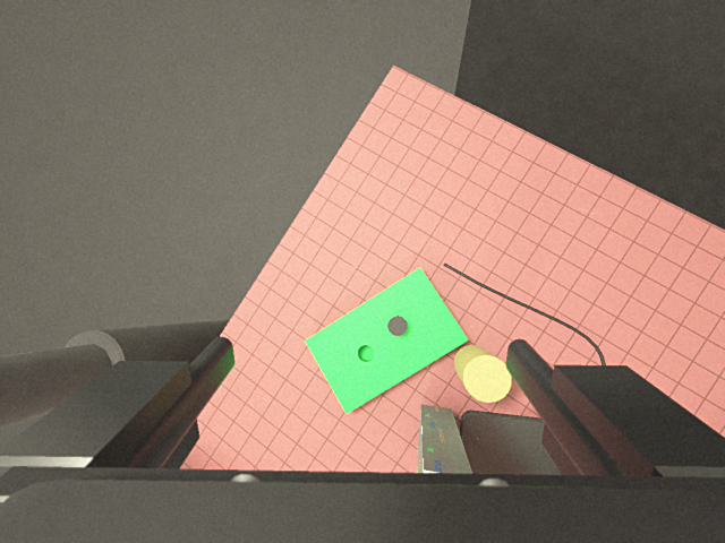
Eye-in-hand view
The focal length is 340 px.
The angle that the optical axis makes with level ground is 79 deg.
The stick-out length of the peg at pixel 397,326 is 1.1 cm.
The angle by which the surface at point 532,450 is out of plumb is 90 deg.
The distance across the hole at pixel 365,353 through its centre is 1.7 cm.
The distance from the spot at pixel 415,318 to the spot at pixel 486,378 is 8.9 cm.
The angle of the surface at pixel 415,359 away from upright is 90 deg.
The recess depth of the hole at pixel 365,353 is 1.2 cm.
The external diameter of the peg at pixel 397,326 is 1.9 cm.
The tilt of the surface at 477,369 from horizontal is 0 deg.
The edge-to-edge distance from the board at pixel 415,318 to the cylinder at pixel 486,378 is 0.5 cm.
